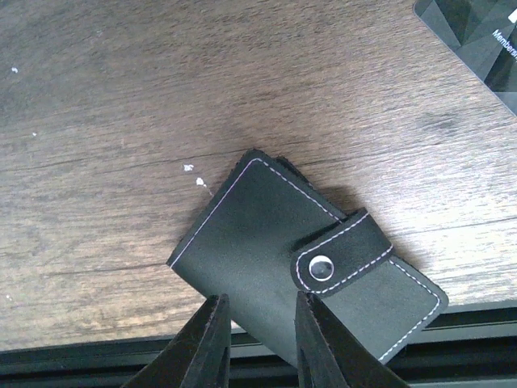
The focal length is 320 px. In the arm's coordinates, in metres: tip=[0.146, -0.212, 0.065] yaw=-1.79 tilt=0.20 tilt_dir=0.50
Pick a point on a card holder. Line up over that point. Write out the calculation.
Card holder: at (266, 235)
Spot straight below the gripper: (276, 253)
Error right in the image ≈ -0.004 m
Error up in the image ≈ 0.008 m
Image right, in the arm's axes = (cos(yaw), sin(yaw)) = (cos(-1.79), sin(-1.79)) = (-0.217, -0.976)
Image up, in the arm's axes = (-sin(yaw), cos(yaw)) = (0.976, -0.217)
Move = error right · image right + error up · image up = -0.004 · (-0.217, -0.976) + 0.008 · (0.976, -0.217) = (0.009, 0.002) m
Target = tip + move = (0.146, -0.212) + (0.009, 0.002) = (0.155, -0.210) m
Distance to move = √(0.009² + 0.002²) = 0.009 m
Lined up before the move (within 0.02 m)? 0.009 < 0.02, so yes
